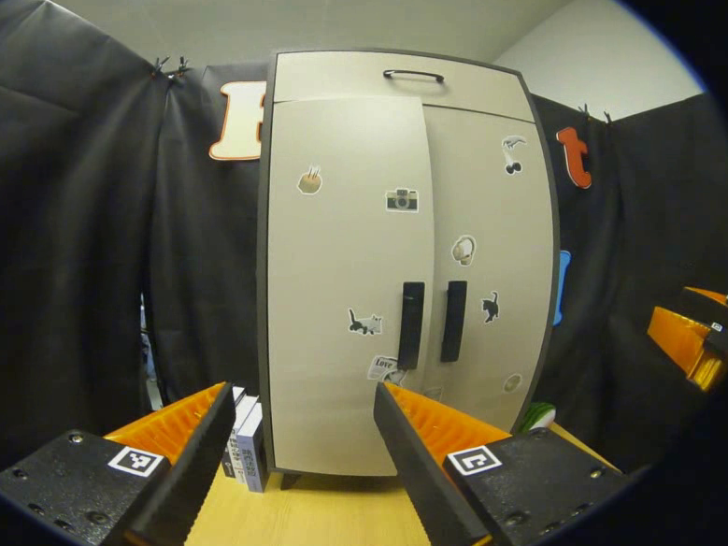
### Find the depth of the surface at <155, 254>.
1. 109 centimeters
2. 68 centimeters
2

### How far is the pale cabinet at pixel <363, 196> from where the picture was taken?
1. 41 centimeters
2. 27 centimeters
1

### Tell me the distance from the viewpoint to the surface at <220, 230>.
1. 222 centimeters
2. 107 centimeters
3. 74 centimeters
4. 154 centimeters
3

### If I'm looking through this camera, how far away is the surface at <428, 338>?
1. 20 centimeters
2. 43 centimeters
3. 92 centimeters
2

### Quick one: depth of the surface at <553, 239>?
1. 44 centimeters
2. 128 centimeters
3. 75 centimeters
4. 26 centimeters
1

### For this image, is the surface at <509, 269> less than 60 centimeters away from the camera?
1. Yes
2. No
1

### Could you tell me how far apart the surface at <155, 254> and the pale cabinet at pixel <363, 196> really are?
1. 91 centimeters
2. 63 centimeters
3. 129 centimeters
2

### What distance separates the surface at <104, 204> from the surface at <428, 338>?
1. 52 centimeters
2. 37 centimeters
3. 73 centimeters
3

